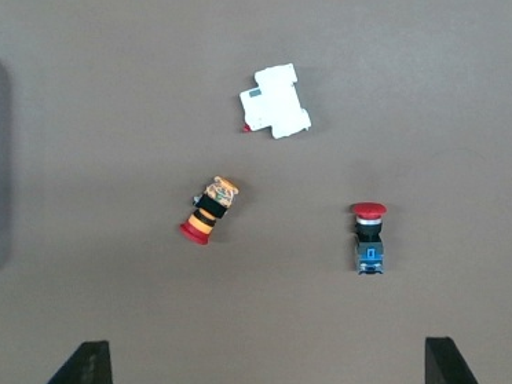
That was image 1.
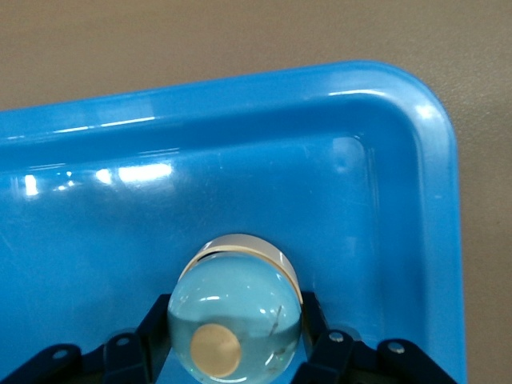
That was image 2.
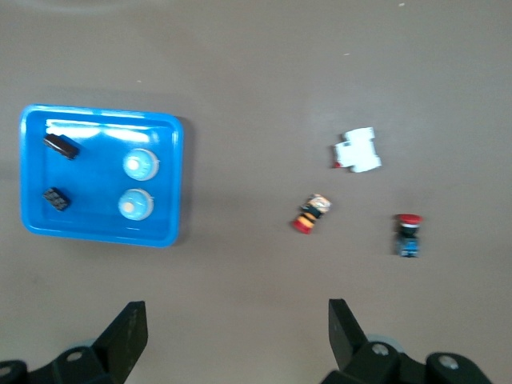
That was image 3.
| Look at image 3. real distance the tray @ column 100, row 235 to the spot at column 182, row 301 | 22cm. |
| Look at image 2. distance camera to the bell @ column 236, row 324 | 12cm. |
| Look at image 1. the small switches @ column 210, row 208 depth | 62cm. |
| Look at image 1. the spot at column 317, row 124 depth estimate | 62cm. |
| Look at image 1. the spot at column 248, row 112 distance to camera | 59cm. |
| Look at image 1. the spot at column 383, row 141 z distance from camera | 62cm. |
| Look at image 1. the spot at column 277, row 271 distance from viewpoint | 65cm. |
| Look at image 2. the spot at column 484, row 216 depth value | 14cm. |
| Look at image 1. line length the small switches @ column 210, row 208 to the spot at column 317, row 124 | 16cm. |
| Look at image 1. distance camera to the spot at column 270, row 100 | 59cm. |
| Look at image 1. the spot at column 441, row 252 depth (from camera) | 63cm. |
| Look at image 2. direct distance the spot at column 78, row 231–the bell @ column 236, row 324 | 10cm. |
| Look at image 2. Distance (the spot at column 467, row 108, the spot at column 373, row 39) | 5cm. |
